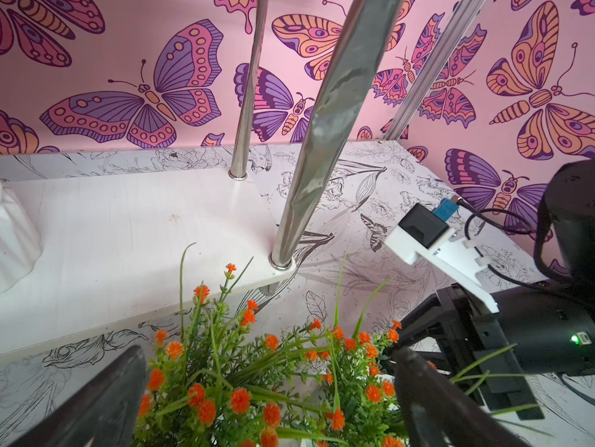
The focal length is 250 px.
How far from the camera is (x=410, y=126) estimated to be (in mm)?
831

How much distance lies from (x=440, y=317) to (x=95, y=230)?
0.350 meters

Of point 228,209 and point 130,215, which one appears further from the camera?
point 228,209

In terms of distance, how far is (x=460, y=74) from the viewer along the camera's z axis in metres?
0.697

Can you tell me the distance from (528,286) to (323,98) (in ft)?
0.689

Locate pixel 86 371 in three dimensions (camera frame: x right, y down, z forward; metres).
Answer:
(-0.210, 0.138, 0.230)

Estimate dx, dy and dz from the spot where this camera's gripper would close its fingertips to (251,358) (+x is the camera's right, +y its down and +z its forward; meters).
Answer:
(-0.017, 0.024, 0.049)

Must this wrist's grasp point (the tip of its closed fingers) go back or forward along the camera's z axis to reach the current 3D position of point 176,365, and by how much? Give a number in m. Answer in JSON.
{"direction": "forward", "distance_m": 0.029}

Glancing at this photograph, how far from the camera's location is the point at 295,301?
0.358 m

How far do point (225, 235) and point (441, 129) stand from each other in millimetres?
721

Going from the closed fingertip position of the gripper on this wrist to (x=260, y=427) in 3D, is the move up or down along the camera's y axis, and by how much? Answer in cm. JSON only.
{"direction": "down", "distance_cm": 4.4}

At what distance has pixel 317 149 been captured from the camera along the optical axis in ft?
0.693

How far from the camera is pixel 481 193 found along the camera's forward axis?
70.5 centimetres

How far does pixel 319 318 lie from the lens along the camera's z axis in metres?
0.351

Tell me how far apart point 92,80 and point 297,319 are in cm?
48.1

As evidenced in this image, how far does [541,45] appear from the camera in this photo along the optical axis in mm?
573

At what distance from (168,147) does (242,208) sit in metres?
0.293

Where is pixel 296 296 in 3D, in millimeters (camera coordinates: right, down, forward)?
(-4, 98, 363)

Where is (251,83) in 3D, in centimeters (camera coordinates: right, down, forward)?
(-5.8, -16.0, 29.8)

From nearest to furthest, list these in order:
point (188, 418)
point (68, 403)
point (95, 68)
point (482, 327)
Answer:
point (68, 403), point (188, 418), point (482, 327), point (95, 68)

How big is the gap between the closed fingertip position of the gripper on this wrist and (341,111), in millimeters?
166

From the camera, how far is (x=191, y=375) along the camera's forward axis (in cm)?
13.3

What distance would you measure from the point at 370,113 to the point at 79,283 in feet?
2.502

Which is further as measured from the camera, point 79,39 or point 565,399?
point 565,399

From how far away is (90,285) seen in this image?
221mm

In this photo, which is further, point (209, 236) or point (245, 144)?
point (245, 144)

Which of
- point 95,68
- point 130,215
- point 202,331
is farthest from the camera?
point 95,68
